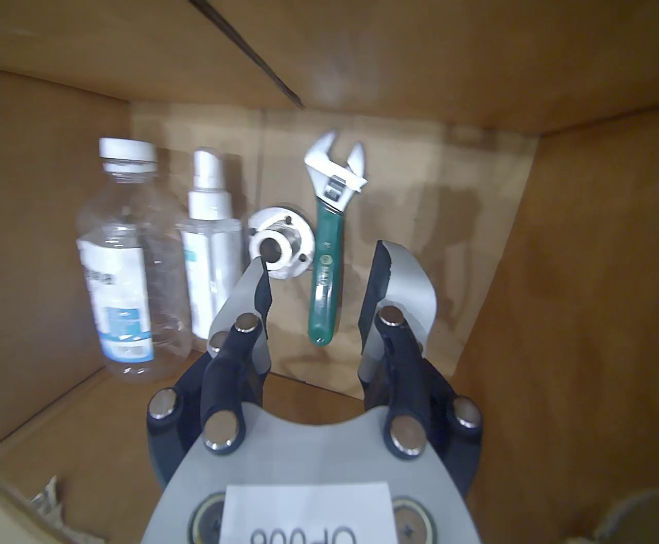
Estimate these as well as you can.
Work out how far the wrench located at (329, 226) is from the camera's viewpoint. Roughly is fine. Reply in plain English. It's 17 centimetres away.
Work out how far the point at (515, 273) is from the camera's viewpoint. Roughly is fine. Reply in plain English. That's 14 centimetres.
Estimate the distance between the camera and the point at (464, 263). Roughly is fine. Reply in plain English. Maybe 16 centimetres.
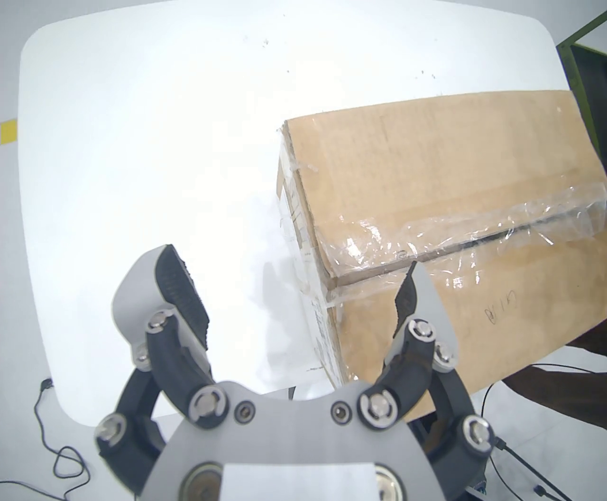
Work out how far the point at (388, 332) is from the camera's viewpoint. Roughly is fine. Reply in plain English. It's 16 centimetres away.
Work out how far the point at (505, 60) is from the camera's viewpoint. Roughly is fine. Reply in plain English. That's 38 centimetres.
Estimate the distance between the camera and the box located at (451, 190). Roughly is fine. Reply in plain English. Maybe 17 centimetres.
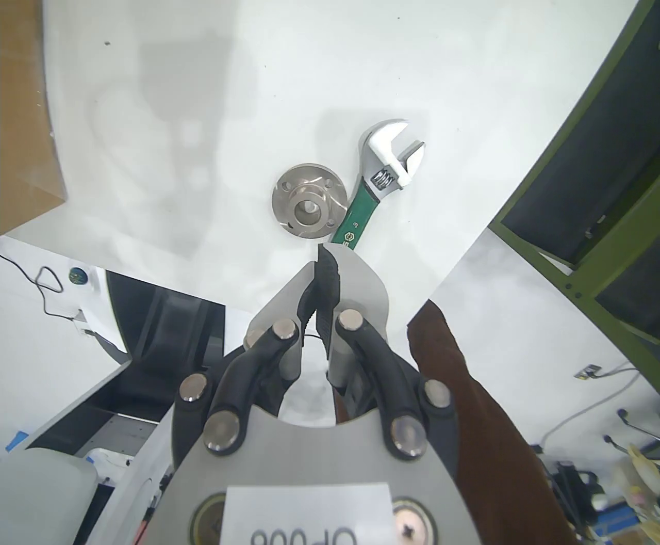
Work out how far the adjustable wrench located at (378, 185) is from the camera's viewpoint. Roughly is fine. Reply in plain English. It's 17 centimetres away.
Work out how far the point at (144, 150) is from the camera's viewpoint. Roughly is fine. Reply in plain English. That's 18 centimetres.
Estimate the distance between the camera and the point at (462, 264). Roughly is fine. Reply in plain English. Maybe 97 centimetres.
